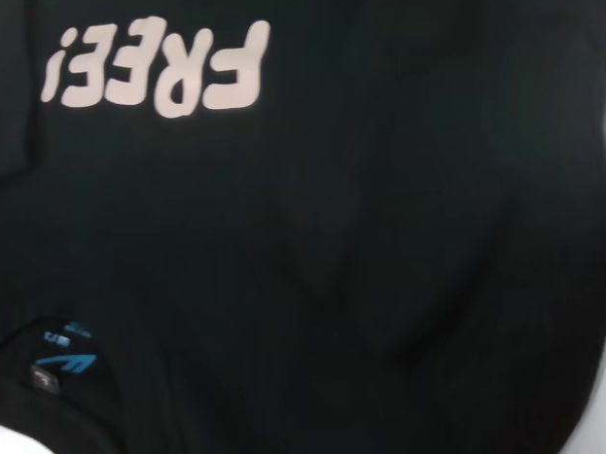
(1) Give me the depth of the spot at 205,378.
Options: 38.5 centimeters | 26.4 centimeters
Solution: 26.4 centimeters
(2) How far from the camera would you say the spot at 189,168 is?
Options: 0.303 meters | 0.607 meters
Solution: 0.303 meters
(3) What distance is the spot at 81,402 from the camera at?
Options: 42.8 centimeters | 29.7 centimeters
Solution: 29.7 centimeters
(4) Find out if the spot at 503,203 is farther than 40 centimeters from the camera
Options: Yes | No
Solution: No
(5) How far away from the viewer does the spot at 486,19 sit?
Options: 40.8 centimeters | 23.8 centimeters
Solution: 23.8 centimeters
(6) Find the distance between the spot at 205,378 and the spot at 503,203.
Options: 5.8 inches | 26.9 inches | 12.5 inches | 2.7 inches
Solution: 5.8 inches
